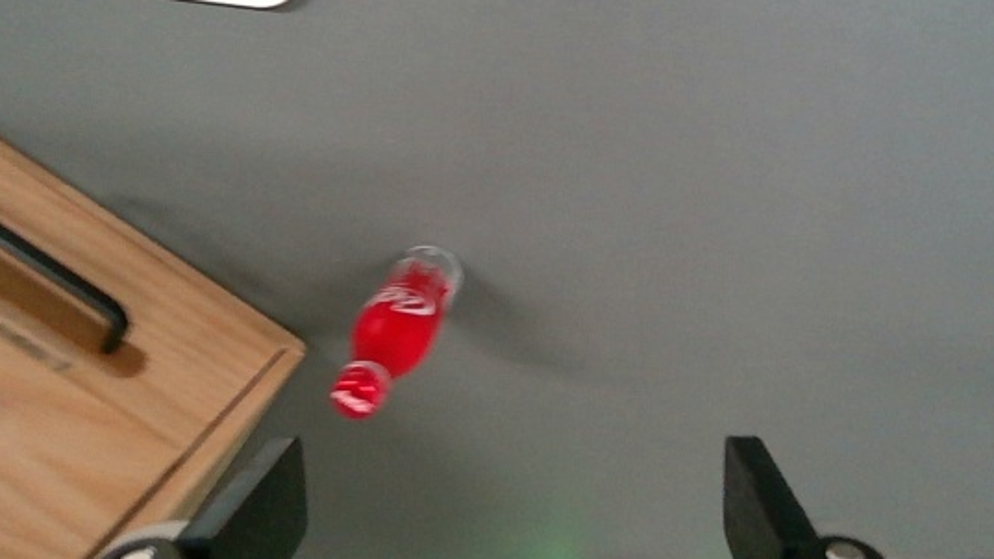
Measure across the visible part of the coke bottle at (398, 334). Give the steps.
Physical size ≈ 5.2 cm
Edges: (359, 315), (428, 349)
Apparent size = √((428 - 359)² + (349 - 315)²) = 77 px
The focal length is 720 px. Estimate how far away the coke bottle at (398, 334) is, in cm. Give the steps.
Distance from the camera = focal length × physical size / apparent size = 720 × 5.2 / 77 = 48.6 cm
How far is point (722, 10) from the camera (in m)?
0.507
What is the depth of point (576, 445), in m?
0.628
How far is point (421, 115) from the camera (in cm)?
54.4
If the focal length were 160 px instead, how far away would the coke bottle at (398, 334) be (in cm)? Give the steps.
Distance from the camera = focal length × physical size / apparent size = 160 × 5.2 / 77 = 10.8 cm
